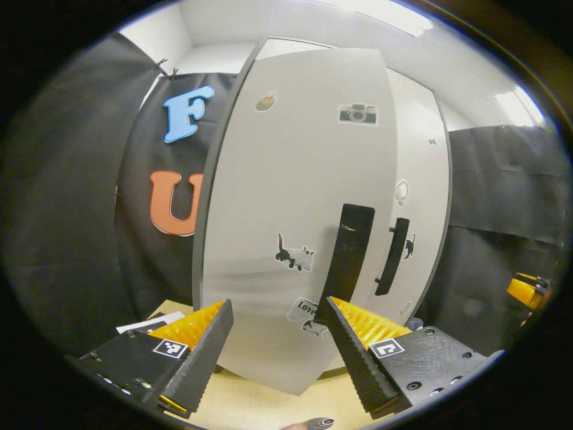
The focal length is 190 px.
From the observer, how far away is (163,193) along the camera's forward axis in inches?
29.71

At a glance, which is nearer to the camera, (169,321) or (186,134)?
(169,321)

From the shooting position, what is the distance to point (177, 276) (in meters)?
0.80

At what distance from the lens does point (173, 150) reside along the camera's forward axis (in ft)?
2.45

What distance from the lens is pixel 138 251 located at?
736 mm

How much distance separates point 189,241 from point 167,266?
0.20 meters

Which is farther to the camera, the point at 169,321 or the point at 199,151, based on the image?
the point at 199,151

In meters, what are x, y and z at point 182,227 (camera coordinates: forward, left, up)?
(0.788, 0.478, -0.066)

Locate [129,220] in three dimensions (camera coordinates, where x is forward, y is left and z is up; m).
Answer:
(0.708, 0.777, -0.025)

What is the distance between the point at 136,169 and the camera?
69.8 cm

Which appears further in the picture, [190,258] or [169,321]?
[190,258]

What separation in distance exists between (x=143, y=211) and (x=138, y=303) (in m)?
0.63

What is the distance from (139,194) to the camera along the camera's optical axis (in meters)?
0.72

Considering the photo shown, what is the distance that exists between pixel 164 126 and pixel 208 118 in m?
0.24

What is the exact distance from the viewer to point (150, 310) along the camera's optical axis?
30.06 inches

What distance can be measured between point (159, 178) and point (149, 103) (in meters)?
0.52

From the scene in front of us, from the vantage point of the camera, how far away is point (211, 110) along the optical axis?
0.77 meters

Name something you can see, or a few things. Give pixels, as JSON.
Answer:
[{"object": "dark vertical handle", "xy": [350, 253]}]
